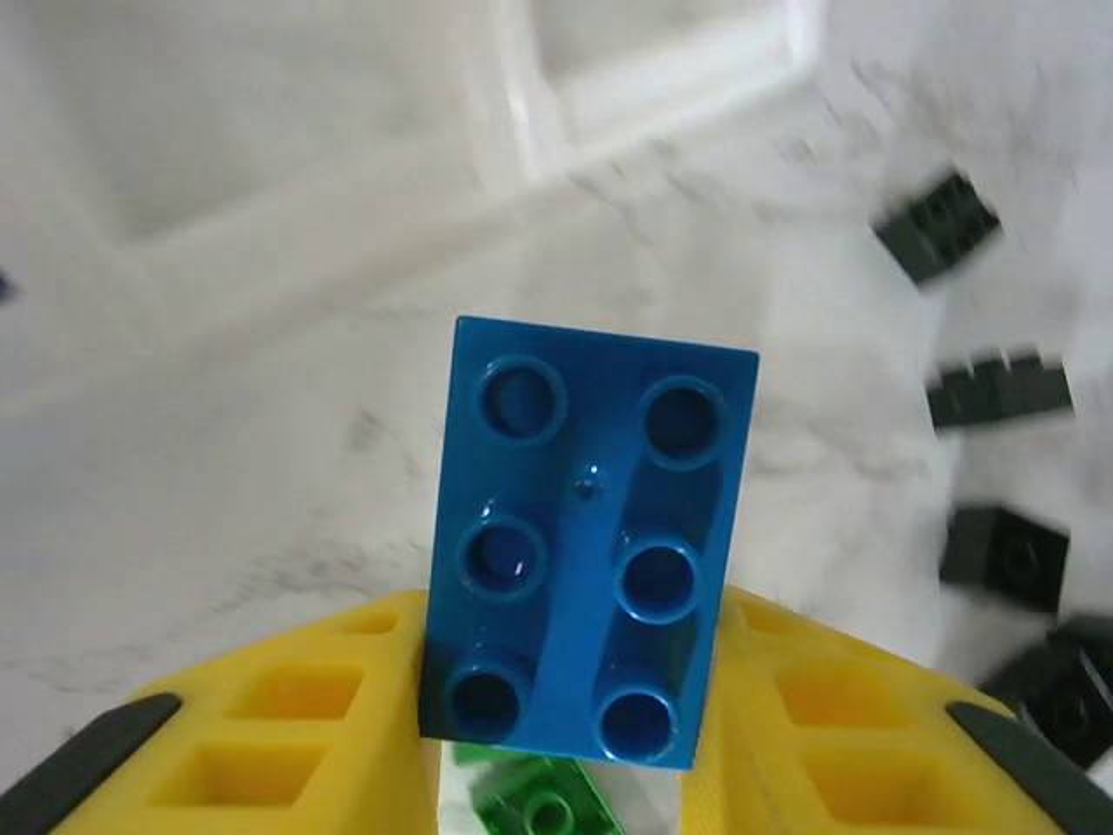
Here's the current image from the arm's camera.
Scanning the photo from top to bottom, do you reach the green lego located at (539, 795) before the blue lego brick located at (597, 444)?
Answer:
no
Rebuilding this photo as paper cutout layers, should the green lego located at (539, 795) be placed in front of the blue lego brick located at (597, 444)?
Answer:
no
